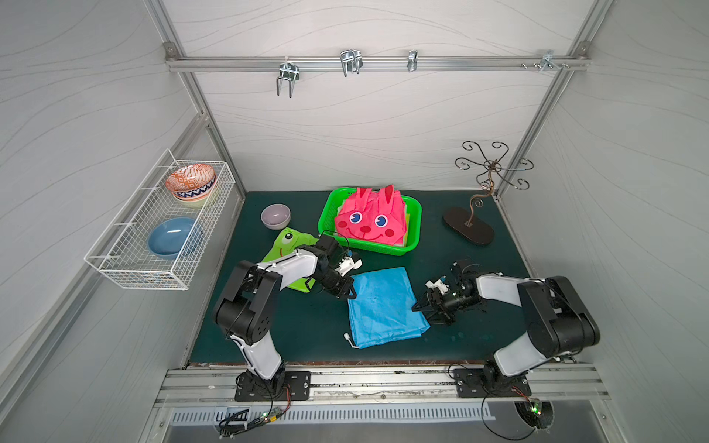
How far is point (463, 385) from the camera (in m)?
0.754
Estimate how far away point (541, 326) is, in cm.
47.4
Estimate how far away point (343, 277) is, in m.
0.819
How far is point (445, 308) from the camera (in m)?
0.790
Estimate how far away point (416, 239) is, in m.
0.960
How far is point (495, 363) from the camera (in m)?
0.665
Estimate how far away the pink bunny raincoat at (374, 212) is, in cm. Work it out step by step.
Edge pixels: (341, 206), (406, 217)
Physical size ≈ 25.9 cm
Size in the image = √((406 - 341)² + (217 - 206)²) = 66 px
Focal length ≈ 270 px
Depth = focal length × physical size / size in the image = 270 × 25.9 / 66 = 106.0 cm
